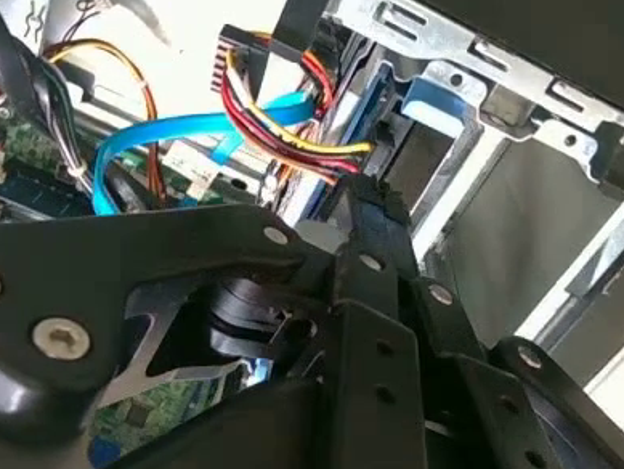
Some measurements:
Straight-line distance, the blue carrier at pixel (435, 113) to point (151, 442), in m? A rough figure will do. 0.12
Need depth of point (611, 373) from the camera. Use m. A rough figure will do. 0.41
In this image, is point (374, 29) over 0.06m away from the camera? Yes
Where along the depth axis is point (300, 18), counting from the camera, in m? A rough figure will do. 0.15
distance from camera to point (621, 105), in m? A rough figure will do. 0.15
